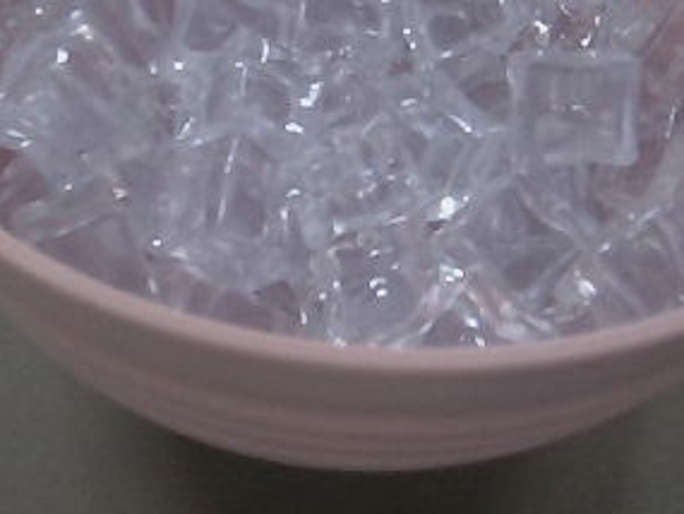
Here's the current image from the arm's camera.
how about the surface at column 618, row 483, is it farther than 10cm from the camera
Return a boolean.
true

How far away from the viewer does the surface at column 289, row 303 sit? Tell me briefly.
Close to 20.0cm.

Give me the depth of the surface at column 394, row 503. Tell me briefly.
Approximately 23.9cm.

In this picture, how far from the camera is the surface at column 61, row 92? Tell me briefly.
About 21.3cm.

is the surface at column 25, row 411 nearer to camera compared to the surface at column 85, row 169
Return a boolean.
false

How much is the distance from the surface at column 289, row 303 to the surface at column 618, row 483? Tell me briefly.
I'd say 9.2cm.

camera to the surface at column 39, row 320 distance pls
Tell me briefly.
Estimated at 17.1cm.

